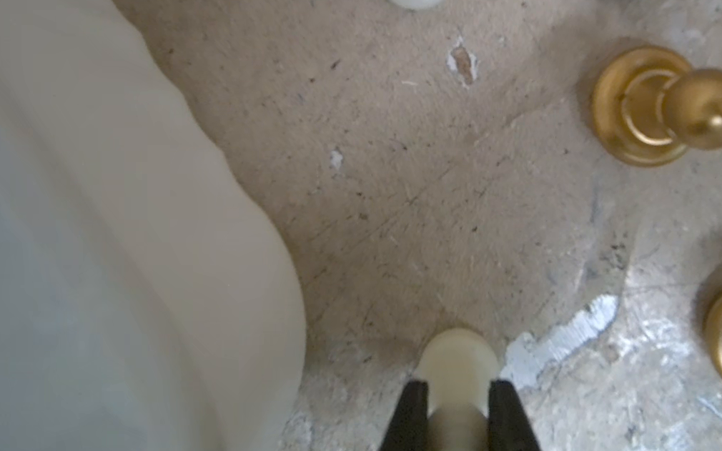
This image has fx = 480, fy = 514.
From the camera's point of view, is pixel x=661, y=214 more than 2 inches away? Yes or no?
yes
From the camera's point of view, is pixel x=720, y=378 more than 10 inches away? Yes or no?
no
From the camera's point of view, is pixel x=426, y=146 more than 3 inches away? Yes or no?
yes
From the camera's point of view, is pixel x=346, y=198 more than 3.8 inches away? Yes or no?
yes
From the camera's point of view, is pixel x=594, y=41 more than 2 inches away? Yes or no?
yes
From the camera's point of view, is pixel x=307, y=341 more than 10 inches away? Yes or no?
no
